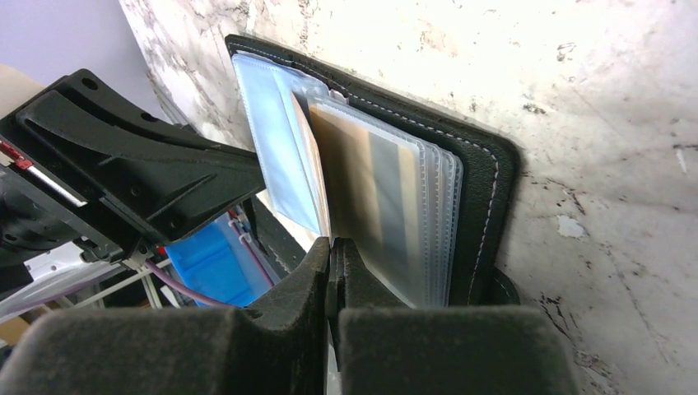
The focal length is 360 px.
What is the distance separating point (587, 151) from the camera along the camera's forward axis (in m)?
0.067

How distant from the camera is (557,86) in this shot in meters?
0.066

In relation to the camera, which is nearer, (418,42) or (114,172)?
(418,42)

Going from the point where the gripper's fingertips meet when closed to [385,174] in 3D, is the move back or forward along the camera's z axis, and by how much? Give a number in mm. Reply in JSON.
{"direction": "back", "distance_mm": 35}

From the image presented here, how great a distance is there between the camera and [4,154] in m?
0.164

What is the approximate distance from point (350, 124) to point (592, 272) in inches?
3.07

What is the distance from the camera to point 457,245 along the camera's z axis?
0.103 metres

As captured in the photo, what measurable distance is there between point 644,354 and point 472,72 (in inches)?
2.86

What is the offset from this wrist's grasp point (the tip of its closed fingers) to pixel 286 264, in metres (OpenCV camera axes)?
(-0.057, 0.045, 0.199)

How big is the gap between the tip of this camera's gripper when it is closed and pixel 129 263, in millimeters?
135

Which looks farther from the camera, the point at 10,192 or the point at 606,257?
the point at 10,192

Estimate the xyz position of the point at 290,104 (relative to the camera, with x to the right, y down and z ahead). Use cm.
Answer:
(-2.5, -3.9, 14.7)

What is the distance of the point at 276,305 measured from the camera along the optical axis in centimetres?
7.8

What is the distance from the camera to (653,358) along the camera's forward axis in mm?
76

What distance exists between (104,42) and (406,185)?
624 millimetres

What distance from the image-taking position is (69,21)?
497 mm

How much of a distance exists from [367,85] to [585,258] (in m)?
0.077

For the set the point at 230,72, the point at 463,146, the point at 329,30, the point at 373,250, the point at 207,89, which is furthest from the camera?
the point at 207,89

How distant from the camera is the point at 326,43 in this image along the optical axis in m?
0.122

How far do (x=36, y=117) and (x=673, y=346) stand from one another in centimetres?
23.8

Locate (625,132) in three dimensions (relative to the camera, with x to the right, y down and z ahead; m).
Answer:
(0.047, -0.012, 0.061)

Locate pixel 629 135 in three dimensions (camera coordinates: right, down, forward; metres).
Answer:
(0.047, -0.011, 0.060)

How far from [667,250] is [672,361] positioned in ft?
0.089

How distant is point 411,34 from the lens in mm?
90

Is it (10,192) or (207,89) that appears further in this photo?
(207,89)

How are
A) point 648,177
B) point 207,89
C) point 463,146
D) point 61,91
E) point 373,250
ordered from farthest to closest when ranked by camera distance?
point 207,89, point 61,91, point 373,250, point 463,146, point 648,177

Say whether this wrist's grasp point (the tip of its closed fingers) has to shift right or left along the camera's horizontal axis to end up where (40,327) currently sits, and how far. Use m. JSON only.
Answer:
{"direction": "left", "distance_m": 0.022}
